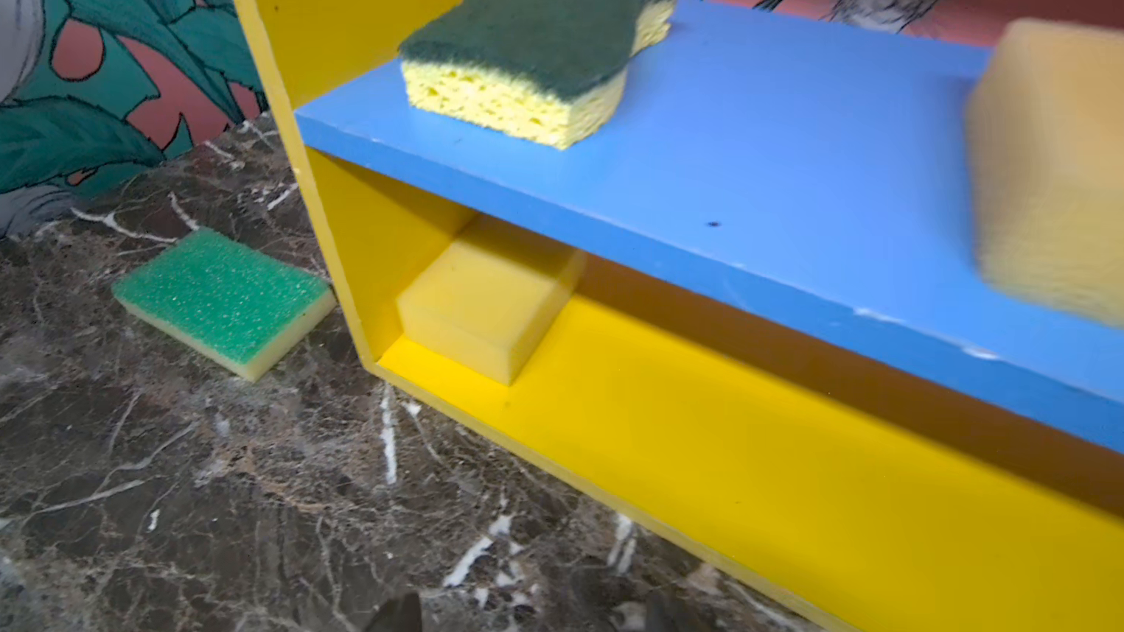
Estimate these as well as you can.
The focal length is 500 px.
If the green sponge @ (217,295) were picked up and set down at the blue board @ (782,129), it would have traveled across the image to the right.
Distance to the camera of the blue board @ (782,129), compared with the green sponge @ (217,295): closer.
Moving the green sponge @ (217,295) over to the yellow sponge @ (1102,113) requires a horizontal shift in the frame to the right.
Sliding the green sponge @ (217,295) over to the wavy sponge @ (517,64) would move it in the image in this vertical direction: up.
Left/right direction to push the wavy sponge @ (517,64) to the blue board @ (782,129): right.
